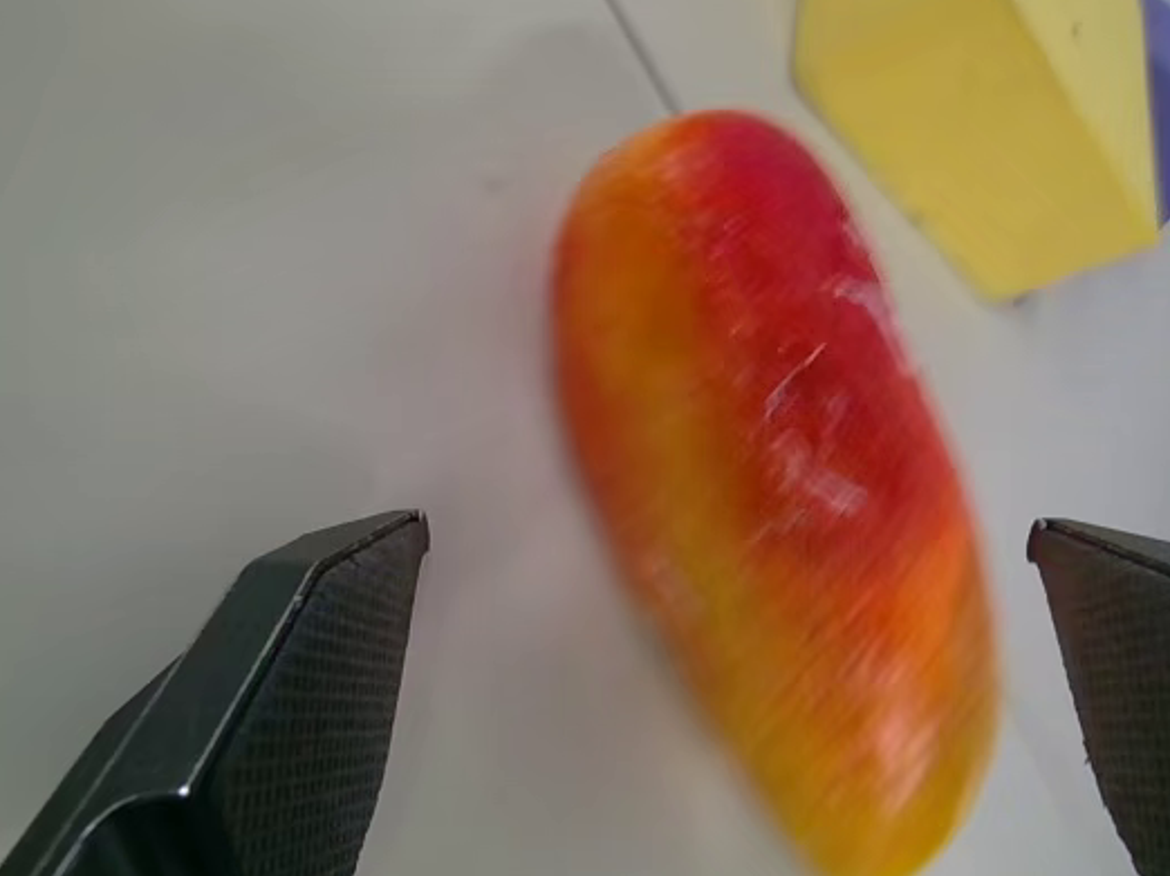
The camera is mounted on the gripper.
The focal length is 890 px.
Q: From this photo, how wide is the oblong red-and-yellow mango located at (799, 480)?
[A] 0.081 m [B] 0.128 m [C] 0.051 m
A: C
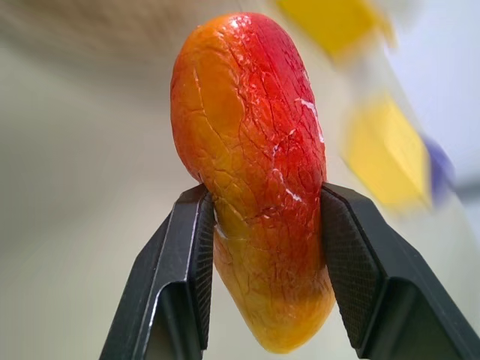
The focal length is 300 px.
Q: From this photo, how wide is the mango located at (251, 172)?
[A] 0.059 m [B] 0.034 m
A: B
